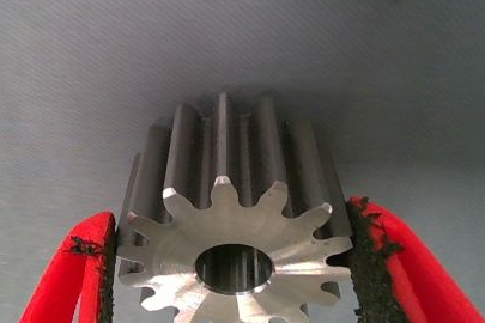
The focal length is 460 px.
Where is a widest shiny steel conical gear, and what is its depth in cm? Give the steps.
Location: (231, 194)
Opposite edges: (125, 211), (346, 219)
Span in pixels = √((346 - 125)² + (219 - 211)²) = 221 px
Physical span ≈ 4.1 cm
Distance = focal length · physical span / span in pixels = 460 · 4.1 / 221 = 8.5 cm
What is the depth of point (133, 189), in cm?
8.8
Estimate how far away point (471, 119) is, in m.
0.12
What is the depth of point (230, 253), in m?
0.10
